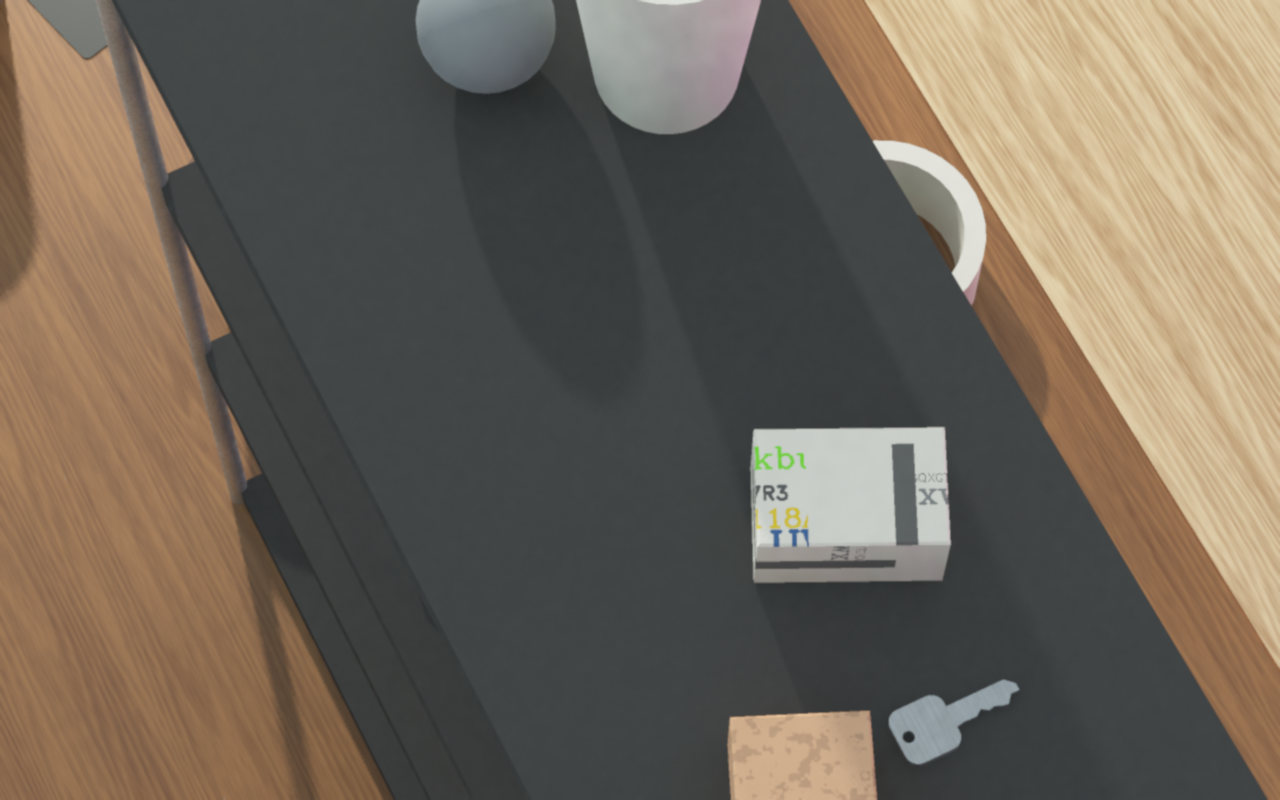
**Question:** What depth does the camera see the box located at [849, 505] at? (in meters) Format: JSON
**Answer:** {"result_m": 1.16}

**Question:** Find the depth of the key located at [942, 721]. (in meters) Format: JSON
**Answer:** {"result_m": 1.16}

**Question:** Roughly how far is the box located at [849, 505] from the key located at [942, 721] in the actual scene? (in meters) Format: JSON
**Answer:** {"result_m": 0.07}

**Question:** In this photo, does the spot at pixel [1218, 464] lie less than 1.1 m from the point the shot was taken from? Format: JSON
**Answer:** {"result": false}

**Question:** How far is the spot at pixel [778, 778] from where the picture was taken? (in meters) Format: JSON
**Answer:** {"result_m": 1.13}

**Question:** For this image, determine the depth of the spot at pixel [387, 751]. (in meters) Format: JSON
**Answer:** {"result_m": 1.66}

